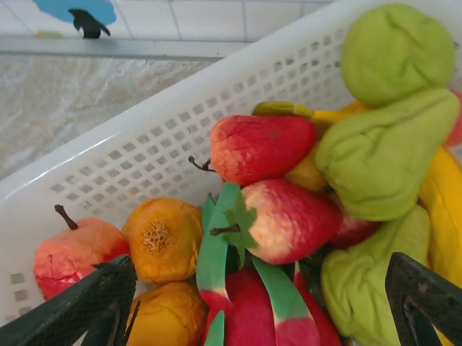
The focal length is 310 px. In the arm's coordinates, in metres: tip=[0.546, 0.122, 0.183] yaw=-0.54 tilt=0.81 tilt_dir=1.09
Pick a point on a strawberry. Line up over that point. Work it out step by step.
Strawberry: pixel (291, 220)
Spot straight below the gripper: (271, 270)
Offset right in the image ≈ 0.012 m
Offset up in the image ≈ 0.027 m
Image right, in the arm's axes = (cos(yaw), sin(yaw)) = (cos(-0.54), sin(-0.54)) = (0.858, -0.514)
Image up, in the arm's axes = (-sin(yaw), cos(yaw)) = (0.514, 0.858)
Move = offset right · image right + offset up · image up = 0.012 · (0.858, -0.514) + 0.027 · (0.514, 0.858) = (0.024, 0.017) m
Goal = tip + move = (0.546, 0.122) + (0.024, 0.017) = (0.570, 0.139) m
Length of the move = √(0.024² + 0.017²) = 0.029 m
Lined up before the move (within 0.02 m)? 0.029 ≥ 0.02, so no
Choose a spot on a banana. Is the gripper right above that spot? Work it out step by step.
Banana: pixel (460, 213)
Spot straight below the gripper: (271, 270)
Offset right in the image ≈ 0.115 m
Offset up in the image ≈ 0.033 m
Image right, in the arm's axes = (cos(yaw), sin(yaw)) = (cos(-0.54), sin(-0.54)) = (0.858, -0.514)
Image up, in the arm's axes = (-sin(yaw), cos(yaw)) = (0.514, 0.858)
Move = offset right · image right + offset up · image up = 0.115 · (0.858, -0.514) + 0.033 · (0.514, 0.858) = (0.116, -0.031) m
Goal = tip + move = (0.546, 0.122) + (0.116, -0.031) = (0.662, 0.091) m
Length of the move = √(0.116² + (-0.031)²) = 0.120 m
Lined up (within 0.02 m)? 0.120 ≥ 0.02, so no
